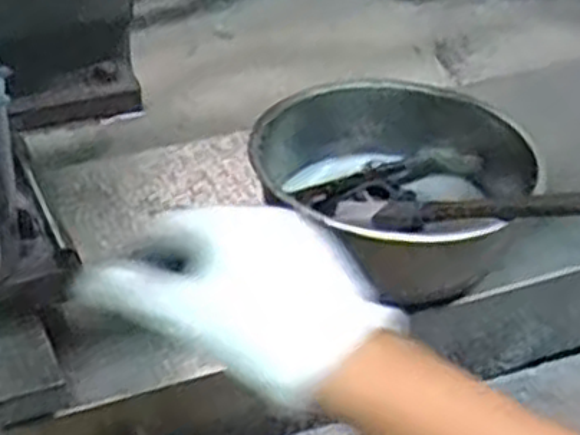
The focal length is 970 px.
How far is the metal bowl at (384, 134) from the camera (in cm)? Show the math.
Edge pixels: (280, 100), (488, 273)
Physical size ≈ 18.8 cm
Size in the image = sqrt((488 - 280)^2 + (273 - 100)^2) = 271 px
Depth = focal length * physical size / size in the image = 970 * 18.8 / 271 = 67.3 cm
